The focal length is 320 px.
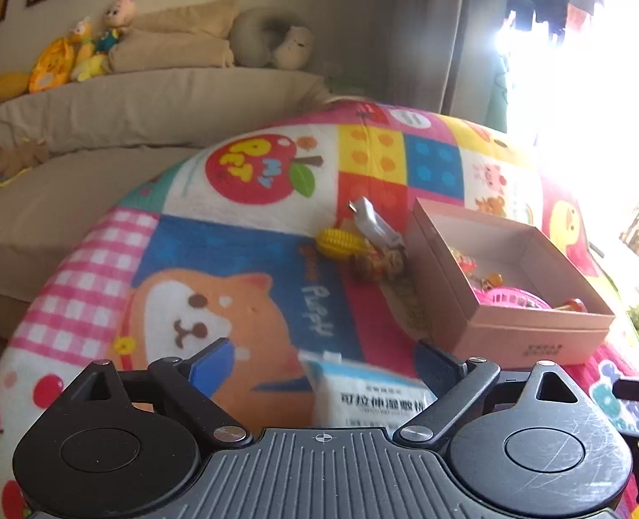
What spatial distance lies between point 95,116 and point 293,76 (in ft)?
2.43

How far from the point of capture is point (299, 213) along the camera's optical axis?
37.4 centimetres

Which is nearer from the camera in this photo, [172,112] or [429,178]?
[429,178]

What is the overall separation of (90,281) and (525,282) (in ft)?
1.70

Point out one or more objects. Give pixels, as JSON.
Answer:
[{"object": "pink basket", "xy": [518, 300]}]

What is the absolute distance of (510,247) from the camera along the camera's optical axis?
395mm

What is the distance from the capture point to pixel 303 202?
379 millimetres

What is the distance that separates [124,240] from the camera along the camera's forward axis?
27.7 centimetres

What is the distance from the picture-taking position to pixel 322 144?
41.5cm

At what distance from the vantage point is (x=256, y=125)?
97.4cm

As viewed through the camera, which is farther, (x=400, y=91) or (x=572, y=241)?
(x=400, y=91)

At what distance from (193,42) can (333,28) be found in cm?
54.6

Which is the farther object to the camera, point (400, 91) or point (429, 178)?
point (400, 91)

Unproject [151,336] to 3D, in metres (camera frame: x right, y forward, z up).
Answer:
(-0.134, 0.221, -0.061)

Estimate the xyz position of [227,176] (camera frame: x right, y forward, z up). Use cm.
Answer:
(-11.1, 36.4, 10.2)

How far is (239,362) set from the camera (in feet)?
0.72

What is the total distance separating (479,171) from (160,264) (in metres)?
0.48

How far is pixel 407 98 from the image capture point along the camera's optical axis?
791 millimetres
